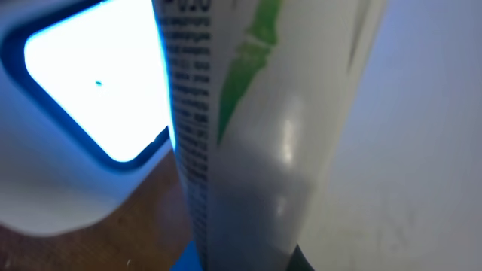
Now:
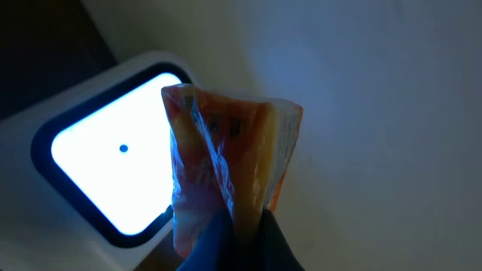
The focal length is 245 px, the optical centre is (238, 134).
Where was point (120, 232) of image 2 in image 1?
[113, 158]
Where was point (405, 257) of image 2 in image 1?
[367, 182]
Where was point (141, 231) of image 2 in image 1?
[134, 158]
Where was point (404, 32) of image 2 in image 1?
out of view
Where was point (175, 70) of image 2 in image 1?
out of view
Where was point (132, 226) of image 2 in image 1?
[124, 153]
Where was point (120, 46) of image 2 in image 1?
out of view
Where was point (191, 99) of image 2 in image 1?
out of view
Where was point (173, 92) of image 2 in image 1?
out of view
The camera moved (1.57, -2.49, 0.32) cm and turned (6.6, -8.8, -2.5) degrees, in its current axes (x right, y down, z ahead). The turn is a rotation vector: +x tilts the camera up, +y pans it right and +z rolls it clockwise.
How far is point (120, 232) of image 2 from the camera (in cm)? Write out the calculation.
Match in image 1: (113, 158)
Lens distortion: small
With the camera's turn undone = (113, 158) rotated by (-6.6, 8.8, 2.5) degrees = (154, 180)
Parallax in y = 180 - 232 = -52 px
Pixels from centre = 180 - 134 = 46 px
Depth = (focal length · move down - pixels from centre · move ahead) / parallax = (245 · (-2.49) - 46 · 0.32) / (-52) = (-610.05 - 14.72) / (-52) = -624.77 / (-52) = 12.0 cm
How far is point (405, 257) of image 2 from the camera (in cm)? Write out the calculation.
Match in image 1: (367, 182)
Lens distortion: small
With the camera's turn undone = (367, 182) rotated by (-6.6, 8.8, 2.5) degrees = (422, 226)
Parallax in y = 226 - 257 = -31 px
Pixels from centre = 226 - 134 = 92 px
Depth = (focal length · move down - pixels from centre · move ahead) / parallax = (245 · (-2.49) - 92 · 0.32) / (-31) = (-610.05 - 29.44) / (-31) = -639.49 / (-31) = 20.6 cm
